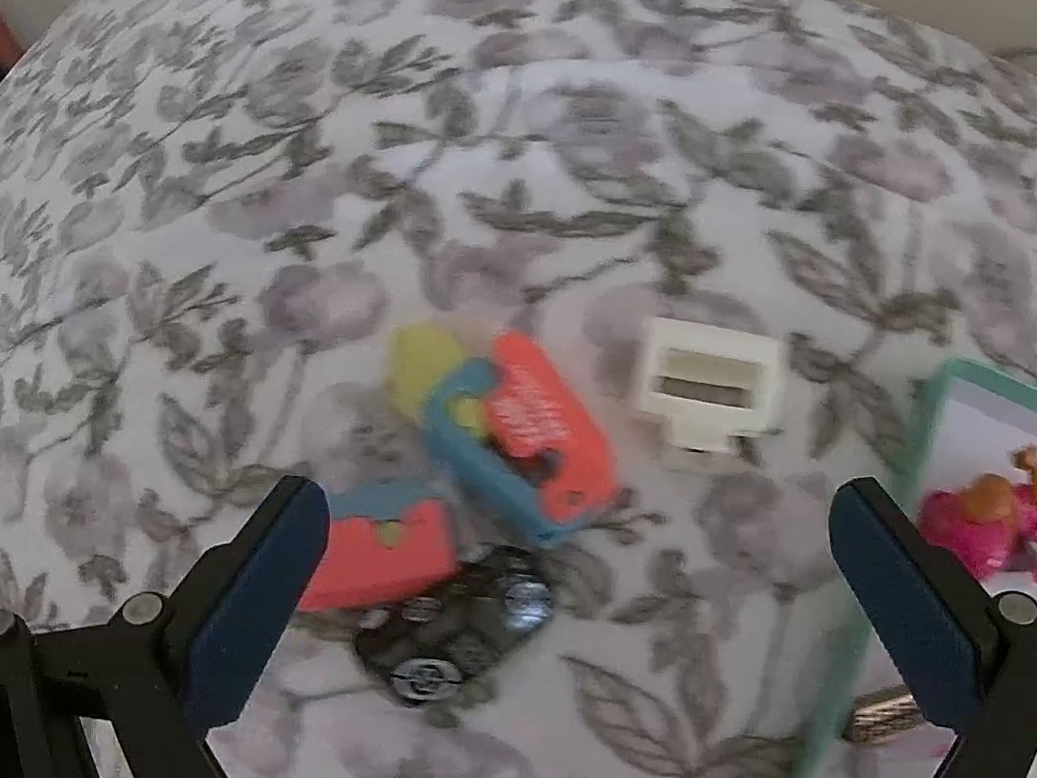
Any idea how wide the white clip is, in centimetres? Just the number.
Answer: 5.2
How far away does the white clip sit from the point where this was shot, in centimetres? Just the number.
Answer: 20.4
